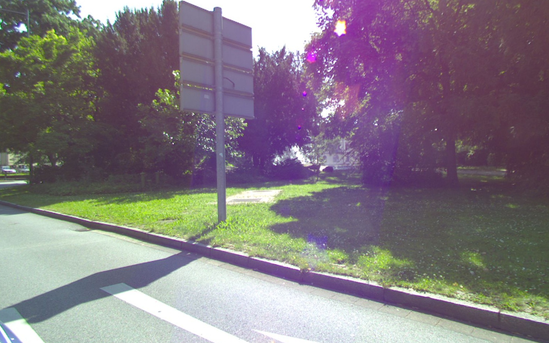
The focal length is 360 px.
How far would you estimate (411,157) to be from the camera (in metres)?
16.8

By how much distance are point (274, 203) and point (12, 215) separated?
31.3ft

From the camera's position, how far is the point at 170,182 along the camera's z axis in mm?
21056

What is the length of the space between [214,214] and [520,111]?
27.5 ft

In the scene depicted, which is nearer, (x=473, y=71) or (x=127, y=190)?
(x=473, y=71)

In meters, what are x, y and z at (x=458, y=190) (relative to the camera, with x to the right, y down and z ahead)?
(6.95, 0.68, 13.22)

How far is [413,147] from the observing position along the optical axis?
1821cm

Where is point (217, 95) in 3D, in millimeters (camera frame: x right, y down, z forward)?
(-1294, -1679, 8106)

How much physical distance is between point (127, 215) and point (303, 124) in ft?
62.8

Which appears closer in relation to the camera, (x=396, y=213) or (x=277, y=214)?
(x=396, y=213)

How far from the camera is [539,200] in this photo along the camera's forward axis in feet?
30.4

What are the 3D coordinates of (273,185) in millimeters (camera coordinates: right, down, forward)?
(-76, 781, 20500)

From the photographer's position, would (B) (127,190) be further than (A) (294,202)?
Yes

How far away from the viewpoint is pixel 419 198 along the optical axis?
11.2 meters

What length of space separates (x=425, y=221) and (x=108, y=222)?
7.82 meters

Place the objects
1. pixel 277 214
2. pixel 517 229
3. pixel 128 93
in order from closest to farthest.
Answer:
pixel 517 229 < pixel 277 214 < pixel 128 93

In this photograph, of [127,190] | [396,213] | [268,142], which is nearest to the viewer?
[396,213]

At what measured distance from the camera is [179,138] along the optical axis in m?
20.9

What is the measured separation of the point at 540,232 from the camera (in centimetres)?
592

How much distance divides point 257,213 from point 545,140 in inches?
392

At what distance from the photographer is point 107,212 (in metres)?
11.1

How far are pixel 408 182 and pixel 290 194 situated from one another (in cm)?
697

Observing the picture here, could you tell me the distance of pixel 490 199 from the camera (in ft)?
33.0
